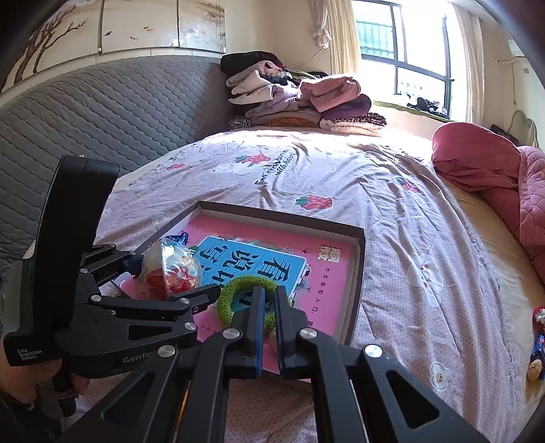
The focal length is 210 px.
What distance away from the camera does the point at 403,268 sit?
0.253 meters

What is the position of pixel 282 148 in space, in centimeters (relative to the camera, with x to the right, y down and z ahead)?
(4.2, -31.6, 68.2)

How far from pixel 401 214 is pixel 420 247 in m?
0.097

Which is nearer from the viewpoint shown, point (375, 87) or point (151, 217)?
point (151, 217)

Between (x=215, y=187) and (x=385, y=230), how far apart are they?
0.382m

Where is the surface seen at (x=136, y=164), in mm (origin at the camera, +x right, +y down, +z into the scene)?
(-589, -324, 741)

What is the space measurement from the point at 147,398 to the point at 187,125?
1.205 meters

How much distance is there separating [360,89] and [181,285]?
1225 millimetres

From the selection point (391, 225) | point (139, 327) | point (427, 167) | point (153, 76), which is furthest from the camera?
point (153, 76)

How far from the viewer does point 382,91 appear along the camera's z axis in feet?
7.153

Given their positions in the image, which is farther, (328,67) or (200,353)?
(328,67)

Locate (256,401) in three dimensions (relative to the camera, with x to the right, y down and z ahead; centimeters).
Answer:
(-1.2, 14.3, 14.3)

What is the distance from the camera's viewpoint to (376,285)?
238 mm

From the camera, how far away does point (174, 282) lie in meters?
0.144

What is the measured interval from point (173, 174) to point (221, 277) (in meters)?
0.471

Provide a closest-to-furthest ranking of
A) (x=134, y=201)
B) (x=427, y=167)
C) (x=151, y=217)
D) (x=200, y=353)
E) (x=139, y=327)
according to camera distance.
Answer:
(x=200, y=353), (x=139, y=327), (x=151, y=217), (x=134, y=201), (x=427, y=167)

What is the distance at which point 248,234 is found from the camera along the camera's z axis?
335 mm

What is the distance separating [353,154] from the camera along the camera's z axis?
23.94 inches

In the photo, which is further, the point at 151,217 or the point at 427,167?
the point at 427,167

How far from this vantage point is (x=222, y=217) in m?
0.376

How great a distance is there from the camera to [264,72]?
3.417 feet

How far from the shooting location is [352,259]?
271 millimetres

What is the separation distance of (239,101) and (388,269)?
1.288 meters
